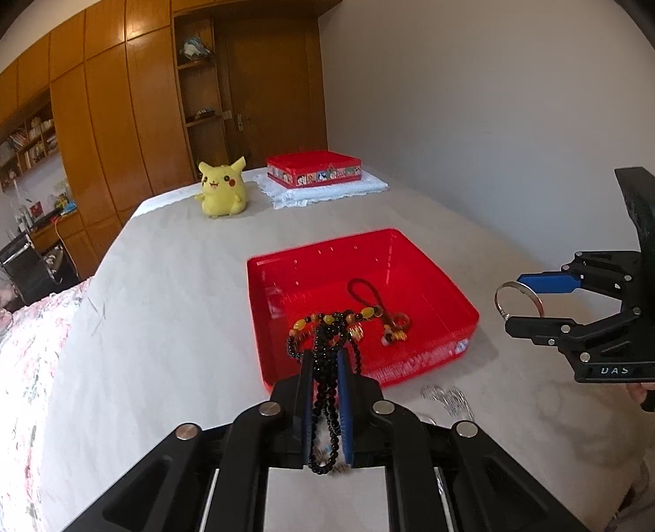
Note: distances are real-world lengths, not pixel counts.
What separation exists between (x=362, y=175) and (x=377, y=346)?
67.5 centimetres

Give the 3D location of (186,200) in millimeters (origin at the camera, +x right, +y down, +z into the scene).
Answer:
(-510, -249, 874)

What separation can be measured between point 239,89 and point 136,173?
48.75 inches

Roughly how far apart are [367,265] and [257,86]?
2519mm

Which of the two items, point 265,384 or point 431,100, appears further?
point 431,100

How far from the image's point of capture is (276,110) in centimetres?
234.4

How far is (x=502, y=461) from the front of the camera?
1.80 inches

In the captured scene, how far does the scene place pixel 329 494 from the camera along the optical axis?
18.4 cm

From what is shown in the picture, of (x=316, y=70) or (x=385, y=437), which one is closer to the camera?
(x=385, y=437)

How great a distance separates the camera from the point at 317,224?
0.623m

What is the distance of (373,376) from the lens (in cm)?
25.5

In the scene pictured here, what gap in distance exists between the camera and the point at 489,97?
84.6cm

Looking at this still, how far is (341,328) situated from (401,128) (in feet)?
5.640

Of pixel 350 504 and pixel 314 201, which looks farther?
pixel 314 201

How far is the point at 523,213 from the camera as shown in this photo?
0.914m

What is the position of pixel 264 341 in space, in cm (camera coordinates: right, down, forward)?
(-7.4, 8.7, 30.0)

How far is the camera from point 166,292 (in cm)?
44.1
